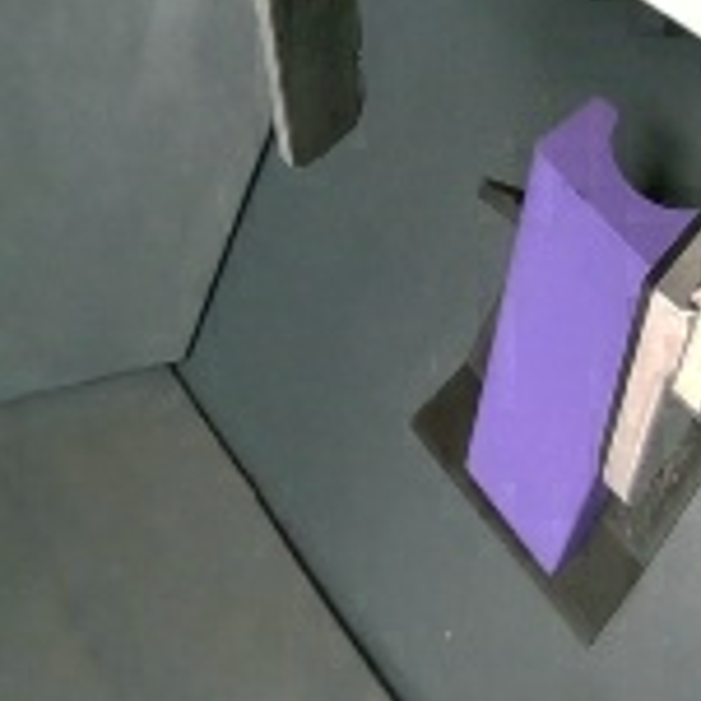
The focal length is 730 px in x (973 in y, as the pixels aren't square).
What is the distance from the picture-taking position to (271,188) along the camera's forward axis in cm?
46.7

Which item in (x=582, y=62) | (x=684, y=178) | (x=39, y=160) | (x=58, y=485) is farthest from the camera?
(x=58, y=485)

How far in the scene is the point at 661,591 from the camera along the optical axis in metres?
0.33

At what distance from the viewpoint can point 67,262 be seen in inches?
19.21

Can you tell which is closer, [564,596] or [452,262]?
[564,596]

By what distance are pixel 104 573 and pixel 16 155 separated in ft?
0.65

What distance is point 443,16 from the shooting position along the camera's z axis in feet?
1.27

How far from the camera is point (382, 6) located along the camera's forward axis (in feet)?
1.35

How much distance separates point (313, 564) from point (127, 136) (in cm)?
22.6

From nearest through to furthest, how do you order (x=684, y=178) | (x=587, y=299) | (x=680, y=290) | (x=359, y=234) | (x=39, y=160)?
(x=680, y=290) < (x=587, y=299) < (x=684, y=178) < (x=359, y=234) < (x=39, y=160)

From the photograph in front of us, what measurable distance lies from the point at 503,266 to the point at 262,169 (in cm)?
17.5

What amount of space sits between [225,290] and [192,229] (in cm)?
3.7

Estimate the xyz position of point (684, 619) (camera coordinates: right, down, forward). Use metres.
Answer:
(0.157, 0.095, 0.320)

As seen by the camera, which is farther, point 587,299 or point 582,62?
point 582,62

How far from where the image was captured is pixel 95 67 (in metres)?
0.45

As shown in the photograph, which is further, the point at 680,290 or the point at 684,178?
the point at 684,178

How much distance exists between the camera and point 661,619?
32.7 cm

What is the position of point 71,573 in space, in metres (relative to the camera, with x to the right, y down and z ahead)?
(-0.174, 0.106, 0.469)

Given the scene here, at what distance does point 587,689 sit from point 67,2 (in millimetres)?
400

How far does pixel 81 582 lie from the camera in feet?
1.53

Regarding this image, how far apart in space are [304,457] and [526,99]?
0.21m

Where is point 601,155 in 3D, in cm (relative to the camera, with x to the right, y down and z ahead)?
(8.2, -4.8, 23.1)

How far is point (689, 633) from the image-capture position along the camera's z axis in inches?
12.56
